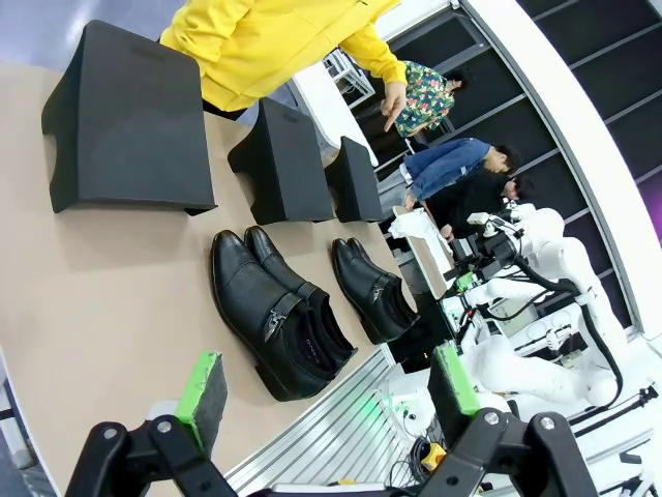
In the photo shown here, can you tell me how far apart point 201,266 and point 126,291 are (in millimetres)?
137

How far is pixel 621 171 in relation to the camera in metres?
3.626

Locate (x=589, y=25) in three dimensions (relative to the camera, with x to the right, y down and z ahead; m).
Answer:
(3.541, -3.133, 3.543)

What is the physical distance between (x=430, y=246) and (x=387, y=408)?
1629 mm

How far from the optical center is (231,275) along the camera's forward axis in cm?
51.3

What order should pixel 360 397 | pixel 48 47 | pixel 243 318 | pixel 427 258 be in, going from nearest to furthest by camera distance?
pixel 243 318 → pixel 360 397 → pixel 48 47 → pixel 427 258

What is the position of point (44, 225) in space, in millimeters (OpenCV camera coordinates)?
(-310, -32, 323)

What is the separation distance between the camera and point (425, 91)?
10.415 ft

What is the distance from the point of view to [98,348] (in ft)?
1.079

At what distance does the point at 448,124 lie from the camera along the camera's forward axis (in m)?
5.021

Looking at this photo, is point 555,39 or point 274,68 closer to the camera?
point 274,68

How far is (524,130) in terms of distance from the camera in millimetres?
4457

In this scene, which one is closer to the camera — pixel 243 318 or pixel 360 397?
pixel 243 318

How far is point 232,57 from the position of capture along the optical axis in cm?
69.8

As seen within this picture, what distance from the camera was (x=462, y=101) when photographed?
4876 millimetres

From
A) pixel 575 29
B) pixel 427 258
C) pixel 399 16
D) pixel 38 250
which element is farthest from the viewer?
pixel 399 16

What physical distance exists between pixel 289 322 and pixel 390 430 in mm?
713

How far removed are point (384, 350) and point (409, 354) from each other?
41.53 inches

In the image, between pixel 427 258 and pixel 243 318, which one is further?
pixel 427 258

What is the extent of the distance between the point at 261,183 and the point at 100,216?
13.05 inches

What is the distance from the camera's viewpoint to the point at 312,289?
1.873 ft

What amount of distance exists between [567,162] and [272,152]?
4839mm

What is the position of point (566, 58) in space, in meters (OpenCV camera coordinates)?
(3.148, -2.612, 3.818)
